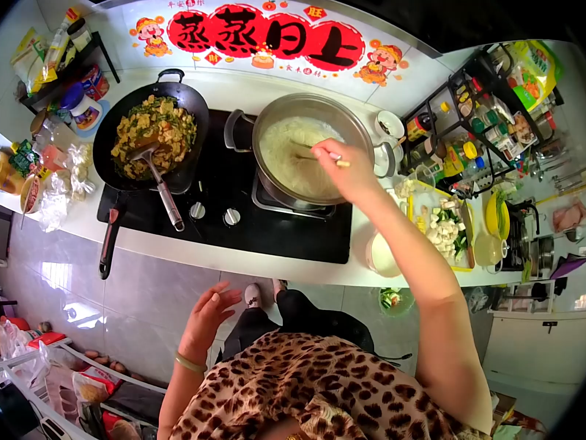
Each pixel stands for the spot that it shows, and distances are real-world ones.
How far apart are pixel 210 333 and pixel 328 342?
23.6cm

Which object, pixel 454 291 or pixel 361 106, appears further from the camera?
pixel 361 106

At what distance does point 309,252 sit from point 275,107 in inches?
14.60

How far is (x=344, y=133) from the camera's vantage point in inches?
20.84

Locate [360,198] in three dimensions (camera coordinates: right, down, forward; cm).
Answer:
(10.1, -3.1, 32.5)

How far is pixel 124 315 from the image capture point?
3.418 ft

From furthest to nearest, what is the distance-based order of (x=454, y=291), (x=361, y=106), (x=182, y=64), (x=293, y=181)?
(x=361, y=106)
(x=182, y=64)
(x=293, y=181)
(x=454, y=291)

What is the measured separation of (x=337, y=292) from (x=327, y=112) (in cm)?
121.7

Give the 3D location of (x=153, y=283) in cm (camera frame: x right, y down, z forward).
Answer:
(-85.4, 39.7, 115.5)

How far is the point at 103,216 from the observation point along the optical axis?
46.1cm

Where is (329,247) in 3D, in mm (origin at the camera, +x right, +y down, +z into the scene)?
(100, 74, 605)

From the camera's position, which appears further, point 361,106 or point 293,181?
point 361,106

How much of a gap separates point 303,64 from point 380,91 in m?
0.271

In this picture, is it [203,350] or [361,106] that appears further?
[361,106]

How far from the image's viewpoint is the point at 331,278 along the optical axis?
60.7 centimetres

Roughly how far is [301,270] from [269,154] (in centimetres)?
30.4

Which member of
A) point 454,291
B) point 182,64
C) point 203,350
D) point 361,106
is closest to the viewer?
point 454,291

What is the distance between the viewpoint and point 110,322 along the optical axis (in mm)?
1024

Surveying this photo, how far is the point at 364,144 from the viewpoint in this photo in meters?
0.485

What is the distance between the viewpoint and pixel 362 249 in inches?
24.48

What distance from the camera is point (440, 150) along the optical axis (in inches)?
23.68

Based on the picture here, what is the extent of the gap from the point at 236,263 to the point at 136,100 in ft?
1.908

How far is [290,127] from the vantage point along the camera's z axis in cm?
51.1
